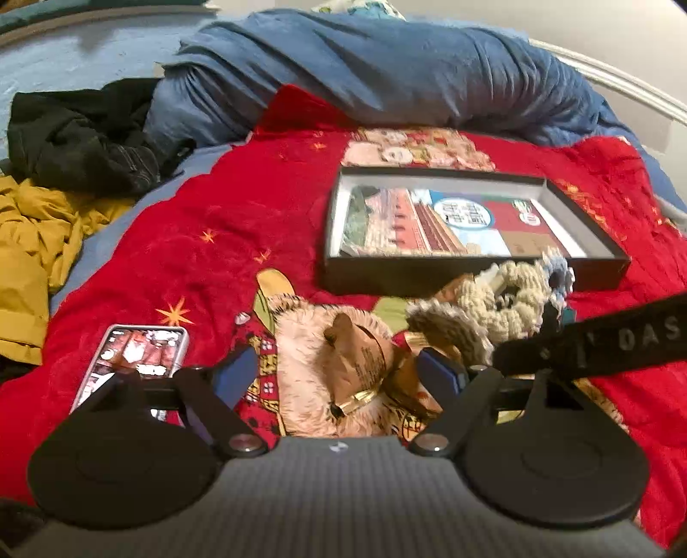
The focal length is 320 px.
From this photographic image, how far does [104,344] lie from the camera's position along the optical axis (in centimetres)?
20.7

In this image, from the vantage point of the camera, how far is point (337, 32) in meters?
0.575

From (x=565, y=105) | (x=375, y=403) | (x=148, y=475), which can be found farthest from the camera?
(x=565, y=105)

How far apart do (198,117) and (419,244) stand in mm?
584

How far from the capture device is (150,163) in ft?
1.711

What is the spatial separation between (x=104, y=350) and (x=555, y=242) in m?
0.477

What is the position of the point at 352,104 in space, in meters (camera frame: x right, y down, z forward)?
(0.029, -0.380, 0.651)

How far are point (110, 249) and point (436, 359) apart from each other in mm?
429

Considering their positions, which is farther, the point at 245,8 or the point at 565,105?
the point at 245,8

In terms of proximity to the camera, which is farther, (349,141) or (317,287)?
(349,141)

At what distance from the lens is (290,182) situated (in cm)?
45.6

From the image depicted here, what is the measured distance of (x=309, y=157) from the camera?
540 mm

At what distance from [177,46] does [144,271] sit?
0.973m

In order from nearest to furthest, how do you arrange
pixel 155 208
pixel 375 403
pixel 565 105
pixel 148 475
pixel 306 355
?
1. pixel 148 475
2. pixel 375 403
3. pixel 306 355
4. pixel 155 208
5. pixel 565 105

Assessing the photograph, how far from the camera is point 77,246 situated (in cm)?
33.2

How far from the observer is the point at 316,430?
0.175m

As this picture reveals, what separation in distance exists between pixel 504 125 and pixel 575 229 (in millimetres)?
541

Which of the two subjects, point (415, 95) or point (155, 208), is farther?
point (415, 95)

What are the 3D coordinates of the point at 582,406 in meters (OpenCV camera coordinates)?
(0.067, 0.037, 0.064)

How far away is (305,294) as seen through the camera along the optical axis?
0.901 ft

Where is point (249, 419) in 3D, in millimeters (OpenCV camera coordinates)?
(-53, 86, 170)

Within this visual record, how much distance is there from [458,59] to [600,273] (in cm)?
58.1

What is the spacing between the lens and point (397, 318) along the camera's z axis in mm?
250
